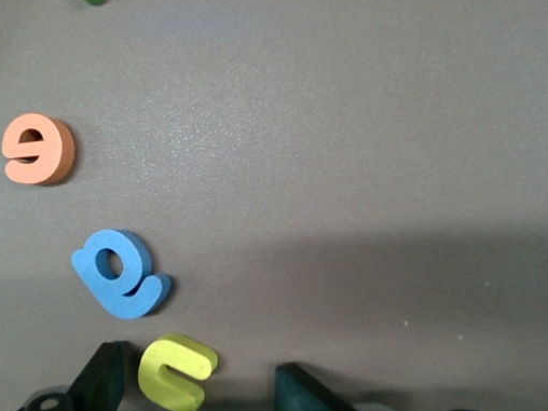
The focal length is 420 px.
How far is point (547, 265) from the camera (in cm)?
12.3
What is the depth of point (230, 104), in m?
0.143
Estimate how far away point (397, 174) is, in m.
0.132
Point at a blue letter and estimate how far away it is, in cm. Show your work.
Pixel: (119, 273)
Edge pixels: (93, 235), (150, 312)
Apparent size = √((150 - 93)² + (312 - 235)²) = 96 px
Actual size ≈ 3.4 cm
Distance from the camera = focal length × actual size / apparent size = 420 × 3.4 / 96 = 14.9 cm
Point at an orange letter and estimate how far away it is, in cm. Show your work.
Pixel: (38, 149)
Edge pixels: (1, 149), (76, 149)
Apparent size = 76 - 1 = 75 px
Actual size ≈ 2.8 cm
Distance from the camera = focal length × actual size / apparent size = 420 × 2.8 / 75 = 15.7 cm
